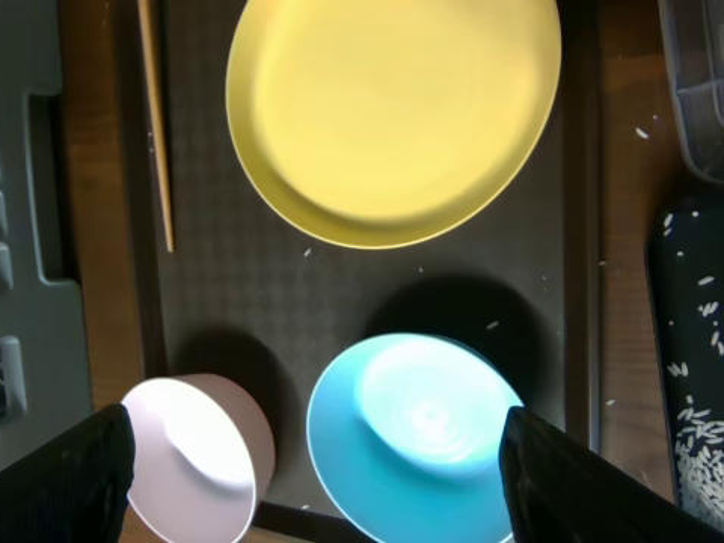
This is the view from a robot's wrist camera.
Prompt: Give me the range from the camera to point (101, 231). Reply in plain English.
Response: Seen from the camera, point (101, 231) lies at a depth of 367 millimetres.

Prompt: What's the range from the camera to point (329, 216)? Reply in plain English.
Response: Point (329, 216) sits 298 millimetres from the camera.

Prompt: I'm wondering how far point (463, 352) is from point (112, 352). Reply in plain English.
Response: The distance from point (112, 352) to point (463, 352) is 282 millimetres.

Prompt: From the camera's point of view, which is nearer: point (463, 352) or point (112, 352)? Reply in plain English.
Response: Between point (112, 352) and point (463, 352), the nearer to the camera turns out to be point (463, 352).

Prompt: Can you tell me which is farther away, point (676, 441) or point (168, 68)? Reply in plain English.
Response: Of point (676, 441) and point (168, 68), the more distant from the viewpoint is point (168, 68).

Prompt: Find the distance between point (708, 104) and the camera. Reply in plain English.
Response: The image puts point (708, 104) at a depth of 232 millimetres.

